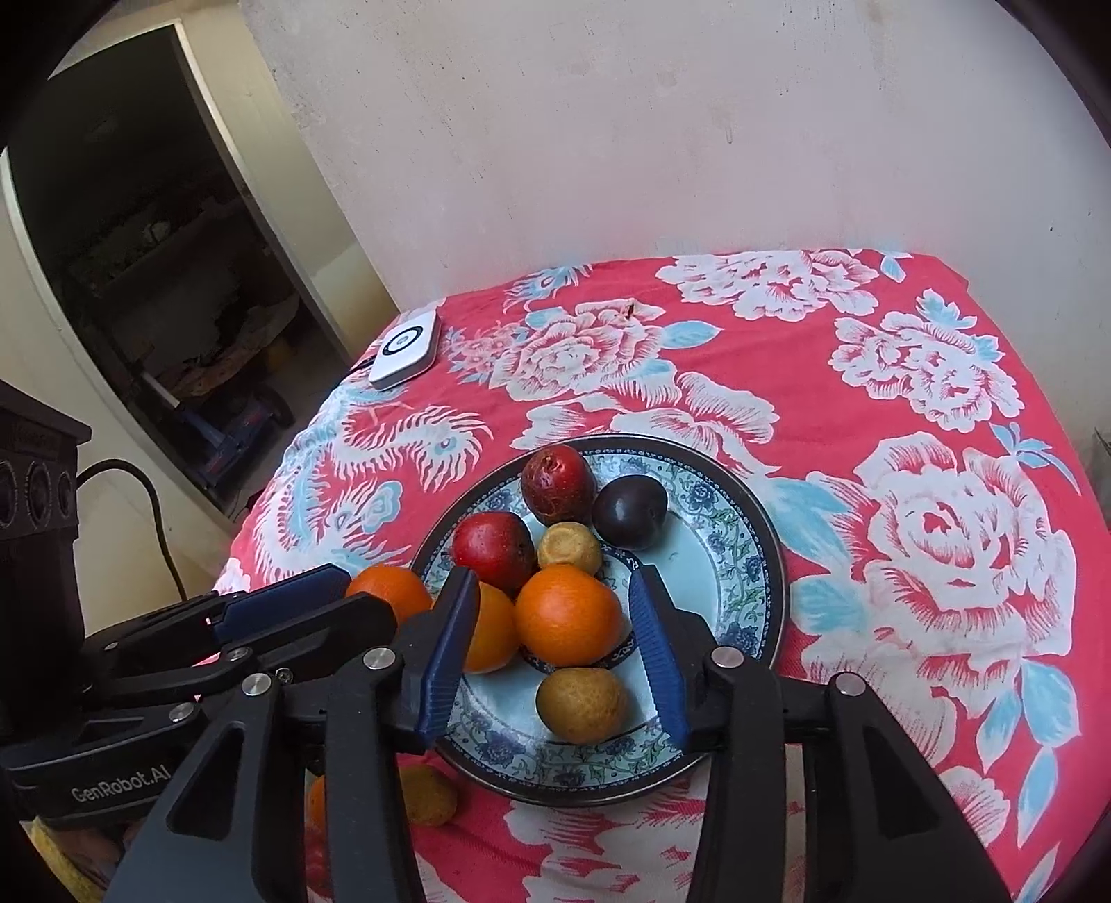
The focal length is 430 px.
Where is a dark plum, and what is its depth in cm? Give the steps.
Pixel: (628, 513)
Edges: (591, 512), (667, 512)
Span in pixels = 667 - 591 = 76 px
Actual span ≈ 2.8 cm
Distance = focal length × actual span / span in pixels = 430 × 2.8 / 76 = 15.8 cm
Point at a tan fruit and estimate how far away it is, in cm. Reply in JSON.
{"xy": [581, 703], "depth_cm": 10.7}
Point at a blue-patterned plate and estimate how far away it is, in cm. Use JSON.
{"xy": [749, 547], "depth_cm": 13.7}
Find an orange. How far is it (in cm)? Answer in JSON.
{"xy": [569, 616], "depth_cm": 11.9}
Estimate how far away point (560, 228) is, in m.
0.33
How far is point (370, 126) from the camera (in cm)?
27.1
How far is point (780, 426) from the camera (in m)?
0.18
